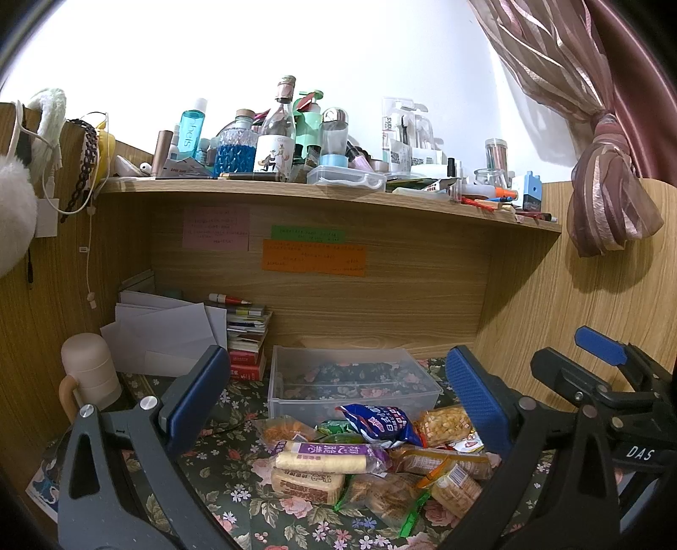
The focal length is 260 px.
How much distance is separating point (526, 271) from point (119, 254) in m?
0.773

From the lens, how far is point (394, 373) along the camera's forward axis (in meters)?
0.497

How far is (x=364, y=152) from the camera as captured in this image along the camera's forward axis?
42.5 cm

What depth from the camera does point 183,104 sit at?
41.4cm

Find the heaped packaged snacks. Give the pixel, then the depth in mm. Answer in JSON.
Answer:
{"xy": [368, 457], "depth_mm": 214}

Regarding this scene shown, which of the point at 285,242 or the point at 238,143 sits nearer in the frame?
the point at 238,143

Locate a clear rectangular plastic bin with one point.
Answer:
(356, 377)

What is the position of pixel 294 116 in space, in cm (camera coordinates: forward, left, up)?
(39.0, 7.6, 27.5)

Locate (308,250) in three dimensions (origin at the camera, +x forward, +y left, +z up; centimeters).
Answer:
(50.4, 5.8, 4.6)

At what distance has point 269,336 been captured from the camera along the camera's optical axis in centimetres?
52.7

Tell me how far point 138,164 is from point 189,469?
509mm

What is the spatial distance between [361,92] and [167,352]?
633 millimetres

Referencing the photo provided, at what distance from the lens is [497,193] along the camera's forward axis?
351 mm

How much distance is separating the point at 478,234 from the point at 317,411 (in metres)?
0.504

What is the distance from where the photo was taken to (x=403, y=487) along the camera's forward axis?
192 millimetres

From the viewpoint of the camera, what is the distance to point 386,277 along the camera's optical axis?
53.6cm

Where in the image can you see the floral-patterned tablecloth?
[220,499]

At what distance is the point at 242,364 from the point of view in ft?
1.393

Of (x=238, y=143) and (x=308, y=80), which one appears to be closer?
(x=238, y=143)

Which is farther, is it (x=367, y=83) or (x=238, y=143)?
(x=367, y=83)
